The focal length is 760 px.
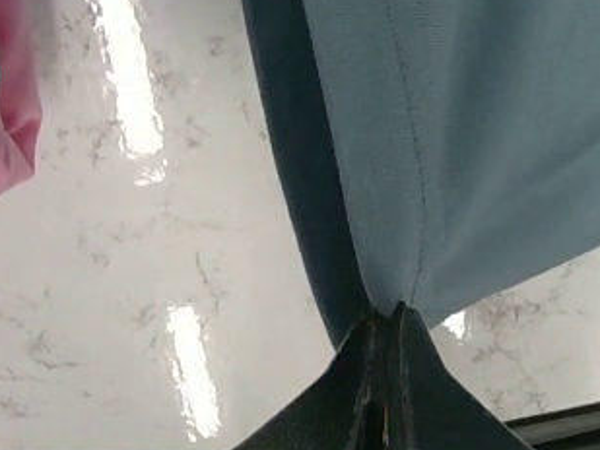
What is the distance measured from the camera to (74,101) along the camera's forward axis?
25.0cm

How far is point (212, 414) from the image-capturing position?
0.34 m

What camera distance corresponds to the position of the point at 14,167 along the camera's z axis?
206 millimetres

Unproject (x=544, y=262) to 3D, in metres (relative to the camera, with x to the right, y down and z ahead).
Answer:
(0.095, 0.015, 0.289)

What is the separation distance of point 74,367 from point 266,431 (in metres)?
0.24

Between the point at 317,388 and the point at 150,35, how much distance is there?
0.17 m

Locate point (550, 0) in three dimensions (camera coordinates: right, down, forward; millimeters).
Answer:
(73, -66, 216)

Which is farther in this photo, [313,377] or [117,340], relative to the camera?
[313,377]

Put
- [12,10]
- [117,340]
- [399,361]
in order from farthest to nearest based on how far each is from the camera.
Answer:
1. [117,340]
2. [12,10]
3. [399,361]

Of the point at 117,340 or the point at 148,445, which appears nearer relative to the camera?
the point at 117,340

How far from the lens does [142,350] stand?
0.31 m

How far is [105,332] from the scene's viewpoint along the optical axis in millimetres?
302

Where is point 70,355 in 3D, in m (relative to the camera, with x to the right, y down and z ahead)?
(-0.087, 0.051, 0.306)

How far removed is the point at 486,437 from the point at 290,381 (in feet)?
0.83

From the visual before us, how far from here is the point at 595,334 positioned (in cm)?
34.5

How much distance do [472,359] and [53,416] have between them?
7.08 inches

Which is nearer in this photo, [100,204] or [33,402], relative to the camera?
[100,204]

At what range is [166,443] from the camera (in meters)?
0.34

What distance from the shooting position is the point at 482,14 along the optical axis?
215 millimetres

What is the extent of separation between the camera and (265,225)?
0.28 m

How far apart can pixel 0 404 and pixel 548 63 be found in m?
0.24

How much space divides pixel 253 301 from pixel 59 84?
0.359 ft

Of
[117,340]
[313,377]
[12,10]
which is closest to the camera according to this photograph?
[12,10]
